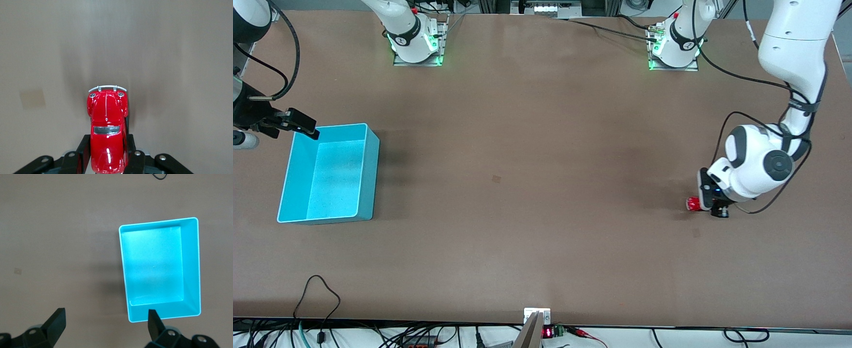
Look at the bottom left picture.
What is the lateral distance, with direction, from the gripper tips to the blue box @ (191,265)? Roughly is fine.
0.27 m right to line up with the blue box @ (191,265).
What forward distance along the approach axis separates the fingertips from the blue box @ (191,265)? Roughly is fine.
Close to 0.32 m.
